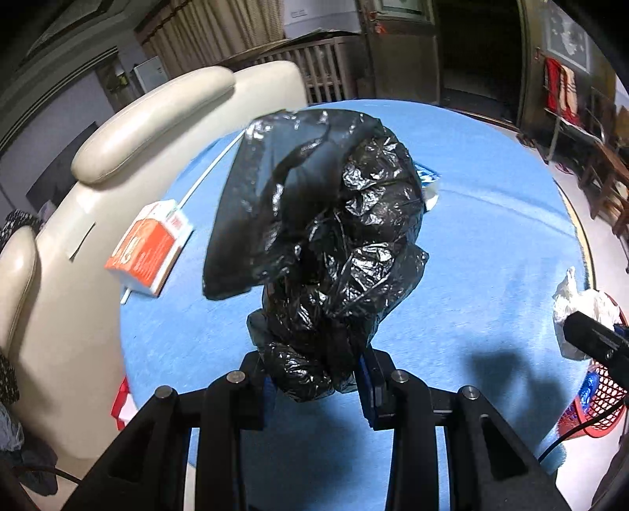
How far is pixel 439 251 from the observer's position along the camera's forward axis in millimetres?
238

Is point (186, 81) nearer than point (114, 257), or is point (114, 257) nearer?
point (114, 257)

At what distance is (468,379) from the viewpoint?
0.159m

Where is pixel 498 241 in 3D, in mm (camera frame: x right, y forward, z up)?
(220, 225, 34)

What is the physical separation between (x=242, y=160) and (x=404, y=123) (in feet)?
1.709

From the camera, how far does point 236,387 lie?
0.071 metres

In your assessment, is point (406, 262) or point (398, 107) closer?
point (406, 262)

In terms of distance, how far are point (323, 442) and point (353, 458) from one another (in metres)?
0.028

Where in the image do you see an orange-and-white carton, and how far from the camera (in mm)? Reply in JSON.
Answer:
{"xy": [148, 246], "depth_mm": 268}

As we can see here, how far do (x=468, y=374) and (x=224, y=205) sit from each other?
215 millimetres

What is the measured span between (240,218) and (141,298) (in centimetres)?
34.1

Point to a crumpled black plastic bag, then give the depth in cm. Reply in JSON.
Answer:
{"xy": [326, 244], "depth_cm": 7.9}

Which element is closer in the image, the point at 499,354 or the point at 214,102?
the point at 499,354

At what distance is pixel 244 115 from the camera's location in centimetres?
62.1

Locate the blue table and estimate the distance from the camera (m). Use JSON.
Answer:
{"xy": [491, 236], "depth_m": 0.231}

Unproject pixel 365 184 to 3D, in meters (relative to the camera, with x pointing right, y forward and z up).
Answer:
(0.017, 0.073, 0.027)

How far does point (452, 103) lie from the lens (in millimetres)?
1901

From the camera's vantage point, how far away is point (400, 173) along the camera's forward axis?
7.6 cm

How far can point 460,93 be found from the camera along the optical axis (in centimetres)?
215.6

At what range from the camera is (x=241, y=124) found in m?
0.629

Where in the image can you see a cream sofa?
(79,220)
